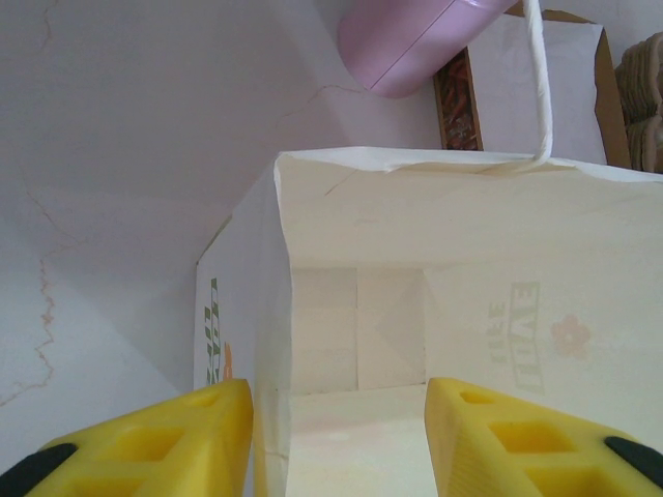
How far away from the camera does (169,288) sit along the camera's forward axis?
0.308 meters

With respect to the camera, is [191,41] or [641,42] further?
[641,42]

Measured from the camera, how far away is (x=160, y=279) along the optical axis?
307 mm

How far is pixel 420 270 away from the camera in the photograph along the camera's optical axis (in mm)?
389

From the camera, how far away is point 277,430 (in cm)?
8.4

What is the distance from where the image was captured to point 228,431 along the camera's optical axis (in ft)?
0.246

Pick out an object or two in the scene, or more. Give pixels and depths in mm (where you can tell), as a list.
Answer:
- pink cup (413, 40): 328 mm
- bag (466, 238)

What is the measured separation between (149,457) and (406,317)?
327mm

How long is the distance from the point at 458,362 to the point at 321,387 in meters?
0.117

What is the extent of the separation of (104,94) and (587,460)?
36.0cm

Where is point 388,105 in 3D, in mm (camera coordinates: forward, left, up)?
(409, -57, 144)

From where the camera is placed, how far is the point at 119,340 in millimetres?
291

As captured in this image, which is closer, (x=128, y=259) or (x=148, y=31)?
(x=128, y=259)

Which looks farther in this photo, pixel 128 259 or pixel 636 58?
pixel 636 58

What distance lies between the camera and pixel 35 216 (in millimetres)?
282

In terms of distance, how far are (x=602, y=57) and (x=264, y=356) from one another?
1.859 ft

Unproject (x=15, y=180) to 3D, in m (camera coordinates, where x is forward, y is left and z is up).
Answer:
(0.280, 0.220, 0.047)

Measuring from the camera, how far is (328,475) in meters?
0.336
